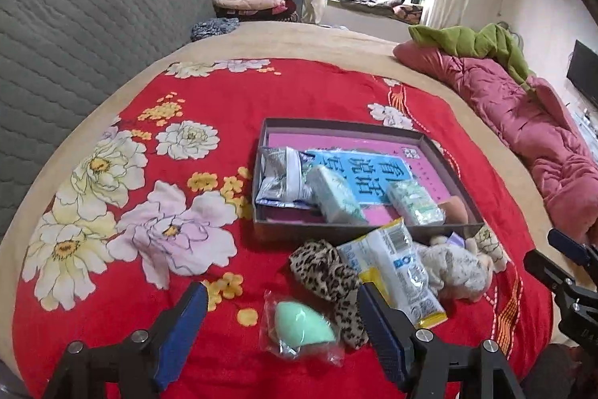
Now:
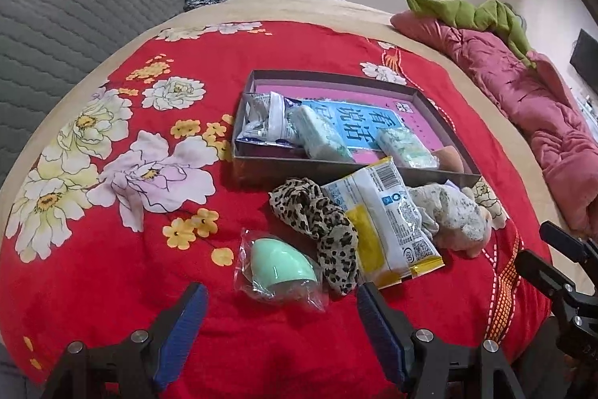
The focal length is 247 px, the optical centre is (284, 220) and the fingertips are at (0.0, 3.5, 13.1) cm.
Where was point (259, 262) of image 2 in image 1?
[284, 326]
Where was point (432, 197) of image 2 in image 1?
[438, 258]
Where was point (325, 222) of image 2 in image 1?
[342, 286]
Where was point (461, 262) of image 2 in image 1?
[463, 308]
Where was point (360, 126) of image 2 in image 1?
[371, 179]
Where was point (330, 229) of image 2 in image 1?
[347, 292]
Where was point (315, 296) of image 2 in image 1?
[333, 353]
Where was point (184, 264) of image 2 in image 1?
[211, 323]
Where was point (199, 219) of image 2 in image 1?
[225, 282]
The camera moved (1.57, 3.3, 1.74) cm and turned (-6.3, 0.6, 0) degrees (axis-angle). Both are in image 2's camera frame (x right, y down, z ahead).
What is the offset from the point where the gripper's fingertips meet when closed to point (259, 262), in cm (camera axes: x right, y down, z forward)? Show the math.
Match in image 1: (284, 326)
Lens distortion: too large to triangulate
Estimated depth ≈ 17.1 cm
Right of the camera = (x - centre x) · depth / focal length = (259 - 284) · 17.1 / 247 = -1.7 cm
Down from the camera = (y - centre y) · depth / focal length = (262 - 220) · 17.1 / 247 = 2.9 cm
From the fingertips = (right, down, depth) - fingertips = (-1.7, 2.9, 17.1) - (0.0, 3.5, 13.1) = (-1.7, -0.6, 4.0) cm
Is that point where the fingertips would close? no
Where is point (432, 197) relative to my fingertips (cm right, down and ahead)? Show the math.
Match in image 1: (438, 258)
Lens distortion: too large to triangulate
Estimated depth ≈ 18.0 cm
Right of the camera ≈ 12.4 cm
Down from the camera ≈ -1.9 cm
From the fingertips = (right, down, depth) - fingertips = (12.4, -1.9, 18.0) - (0.0, 3.5, 13.1) = (12.4, -5.4, 4.9) cm
Is that point where the fingertips would close? no
